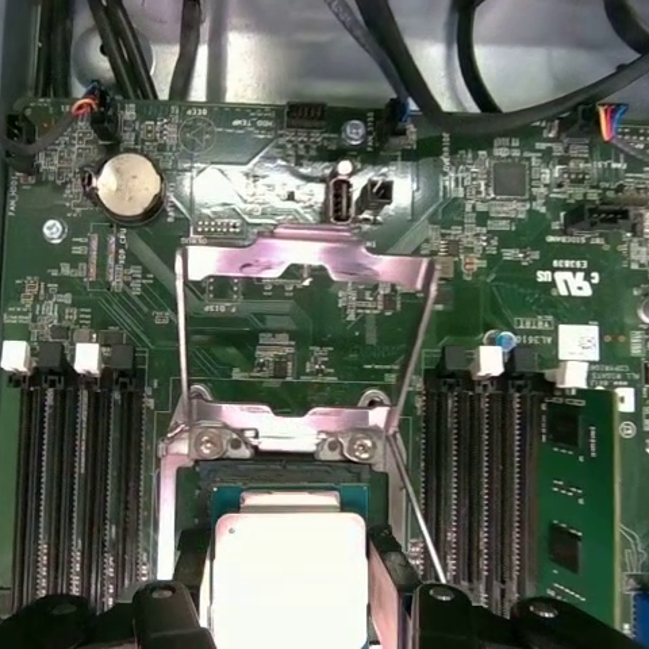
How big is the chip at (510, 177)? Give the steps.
Actual size ~ 1.2 cm
Opposite edges: (510, 161), (510, 196)
Size in the image = 196 - 161 = 35 px
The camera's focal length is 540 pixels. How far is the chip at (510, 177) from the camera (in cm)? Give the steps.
Depth = focal length * actual size / size in the image = 540 * 1.2 / 35 = 18.5 cm
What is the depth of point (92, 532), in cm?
16.2
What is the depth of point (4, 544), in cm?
16.1
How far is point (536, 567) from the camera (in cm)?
16.0
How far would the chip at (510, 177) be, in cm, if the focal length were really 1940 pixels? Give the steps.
Depth = focal length * actual size / size in the image = 1940 * 1.2 / 35 = 66.5 cm
